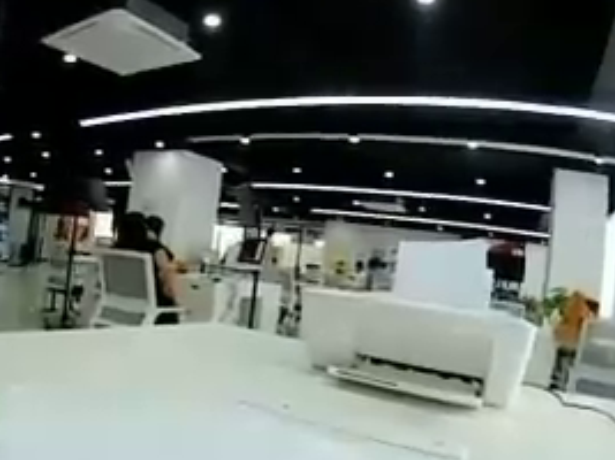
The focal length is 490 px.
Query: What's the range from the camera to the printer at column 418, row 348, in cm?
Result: 82.9 cm
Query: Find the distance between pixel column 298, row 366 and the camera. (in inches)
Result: 34.3 in
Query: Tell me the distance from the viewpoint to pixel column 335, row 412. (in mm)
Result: 596 mm
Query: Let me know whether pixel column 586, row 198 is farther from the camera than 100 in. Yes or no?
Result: Yes
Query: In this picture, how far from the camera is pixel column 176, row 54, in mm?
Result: 3479 mm
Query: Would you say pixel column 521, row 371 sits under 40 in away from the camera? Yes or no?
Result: Yes
